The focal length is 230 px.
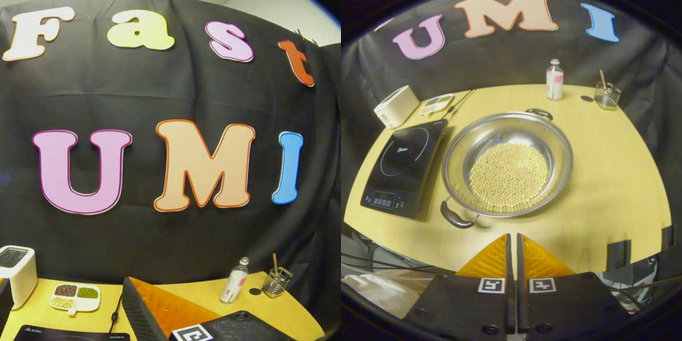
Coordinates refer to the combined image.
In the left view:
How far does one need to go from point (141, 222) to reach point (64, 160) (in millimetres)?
335

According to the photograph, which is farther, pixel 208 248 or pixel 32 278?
pixel 208 248

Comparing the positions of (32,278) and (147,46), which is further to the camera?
(147,46)

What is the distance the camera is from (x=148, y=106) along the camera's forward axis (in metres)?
0.664

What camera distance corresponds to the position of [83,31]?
2.084 ft

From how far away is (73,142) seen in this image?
638 mm

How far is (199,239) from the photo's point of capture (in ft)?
2.440

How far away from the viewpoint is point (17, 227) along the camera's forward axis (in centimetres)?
60.8

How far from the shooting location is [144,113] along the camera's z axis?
662 mm

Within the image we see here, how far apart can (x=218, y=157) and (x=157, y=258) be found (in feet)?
1.387

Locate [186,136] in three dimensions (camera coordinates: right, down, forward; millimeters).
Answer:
(51, -113, 670)

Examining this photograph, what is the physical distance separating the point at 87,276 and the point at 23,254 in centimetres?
25.5

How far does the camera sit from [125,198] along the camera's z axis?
67.4cm

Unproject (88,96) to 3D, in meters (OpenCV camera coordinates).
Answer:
(-0.237, -0.269, 0.636)

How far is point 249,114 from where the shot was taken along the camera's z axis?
0.735m

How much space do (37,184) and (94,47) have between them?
1.917ft

